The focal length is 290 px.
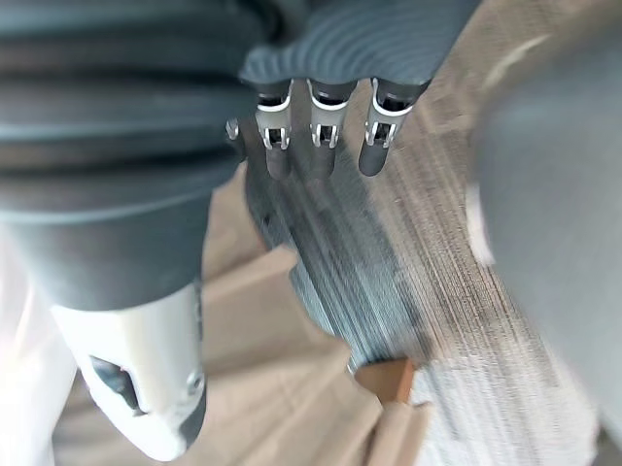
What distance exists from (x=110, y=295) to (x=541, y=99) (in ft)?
0.496

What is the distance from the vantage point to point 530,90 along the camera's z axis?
0.112 meters

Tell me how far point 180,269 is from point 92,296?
17 mm

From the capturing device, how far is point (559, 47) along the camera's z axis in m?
0.104

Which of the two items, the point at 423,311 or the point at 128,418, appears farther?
the point at 423,311

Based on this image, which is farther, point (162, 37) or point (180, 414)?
point (180, 414)

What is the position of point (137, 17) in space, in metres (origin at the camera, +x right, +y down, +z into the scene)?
(-0.022, -0.031, 0.039)

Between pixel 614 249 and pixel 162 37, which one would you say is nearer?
pixel 162 37

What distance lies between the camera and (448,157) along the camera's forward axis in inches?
20.30

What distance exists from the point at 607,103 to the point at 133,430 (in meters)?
0.170

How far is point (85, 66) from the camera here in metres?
0.040

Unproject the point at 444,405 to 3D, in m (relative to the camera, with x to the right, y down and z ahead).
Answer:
(0.300, 0.341, 0.617)

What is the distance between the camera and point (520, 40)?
442mm

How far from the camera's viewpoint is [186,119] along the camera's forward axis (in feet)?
0.168

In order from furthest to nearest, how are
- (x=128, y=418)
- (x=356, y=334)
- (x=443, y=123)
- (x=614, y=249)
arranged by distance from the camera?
(x=356, y=334), (x=443, y=123), (x=614, y=249), (x=128, y=418)

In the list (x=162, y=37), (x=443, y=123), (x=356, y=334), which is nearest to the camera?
(x=162, y=37)

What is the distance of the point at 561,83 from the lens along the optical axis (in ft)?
0.335

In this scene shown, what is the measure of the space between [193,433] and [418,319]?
0.593m

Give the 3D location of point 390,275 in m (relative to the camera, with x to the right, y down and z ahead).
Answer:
(0.181, 0.065, 0.606)

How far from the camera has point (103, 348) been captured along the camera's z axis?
0.063m

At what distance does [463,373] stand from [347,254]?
0.330 m

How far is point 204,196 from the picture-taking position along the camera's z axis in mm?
62
